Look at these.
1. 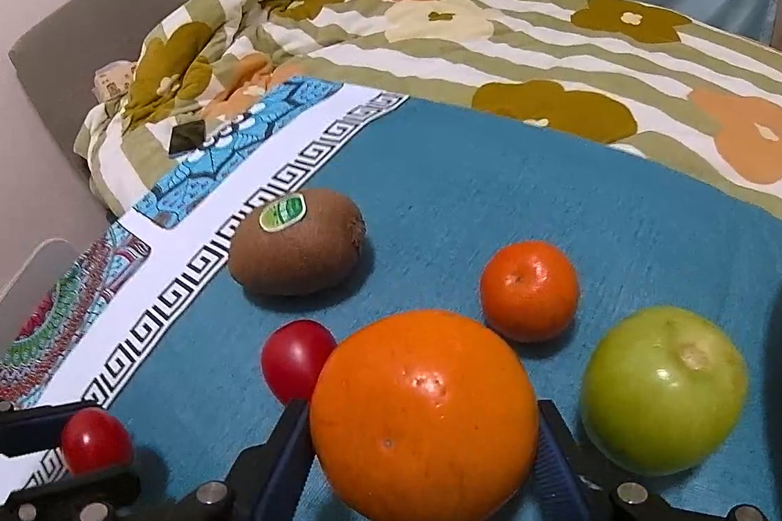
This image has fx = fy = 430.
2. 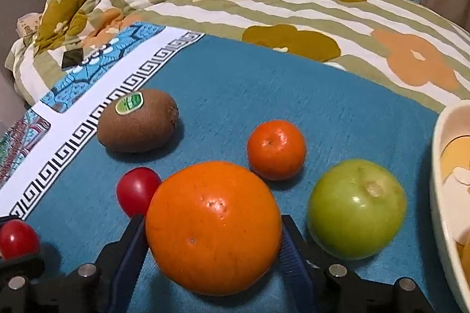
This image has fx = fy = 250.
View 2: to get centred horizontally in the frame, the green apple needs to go left.
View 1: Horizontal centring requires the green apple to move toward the left.
